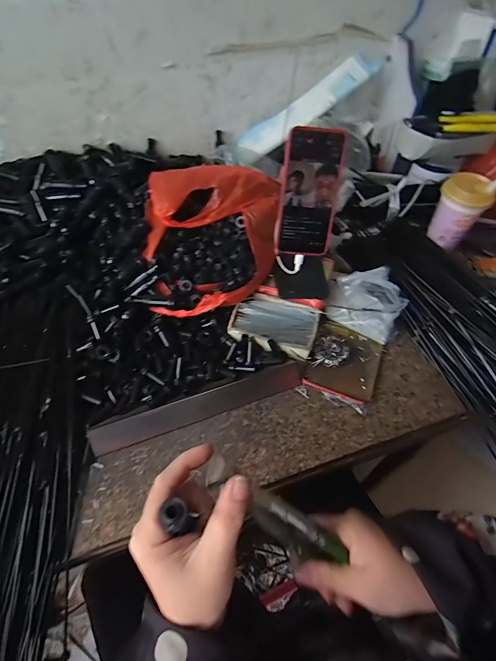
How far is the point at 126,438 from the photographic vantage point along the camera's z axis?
0.46 metres

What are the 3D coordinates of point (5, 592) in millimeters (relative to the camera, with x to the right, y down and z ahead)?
(-237, 256, 343)

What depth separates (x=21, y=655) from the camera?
1.069ft

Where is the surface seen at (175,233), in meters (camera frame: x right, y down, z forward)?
(-0.121, -0.163, 0.590)

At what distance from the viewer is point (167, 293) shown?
536 mm

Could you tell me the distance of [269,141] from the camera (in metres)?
0.76

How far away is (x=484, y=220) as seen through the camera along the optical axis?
33.92 inches

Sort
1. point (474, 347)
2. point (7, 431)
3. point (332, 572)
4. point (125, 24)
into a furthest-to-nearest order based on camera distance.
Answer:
point (125, 24) > point (474, 347) > point (7, 431) > point (332, 572)

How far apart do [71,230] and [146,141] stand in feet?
0.90

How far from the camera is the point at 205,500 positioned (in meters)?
0.25

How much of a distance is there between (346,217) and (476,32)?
1.452 feet

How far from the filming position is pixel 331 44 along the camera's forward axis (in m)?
0.70

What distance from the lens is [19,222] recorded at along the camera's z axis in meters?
0.60

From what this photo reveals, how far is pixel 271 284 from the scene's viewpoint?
592mm

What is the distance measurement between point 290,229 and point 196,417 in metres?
0.30

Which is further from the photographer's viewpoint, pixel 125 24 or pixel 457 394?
pixel 125 24

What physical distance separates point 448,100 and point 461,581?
84.4 cm

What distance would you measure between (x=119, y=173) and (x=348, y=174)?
44.1cm

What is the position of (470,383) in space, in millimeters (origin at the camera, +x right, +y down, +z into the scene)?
(312, 74, 493)

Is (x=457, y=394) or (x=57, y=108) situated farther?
(x=57, y=108)

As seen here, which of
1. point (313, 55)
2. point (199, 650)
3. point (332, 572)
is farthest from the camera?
point (313, 55)

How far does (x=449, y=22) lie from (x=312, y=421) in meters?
0.85

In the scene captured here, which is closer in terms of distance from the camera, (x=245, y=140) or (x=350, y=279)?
(x=350, y=279)
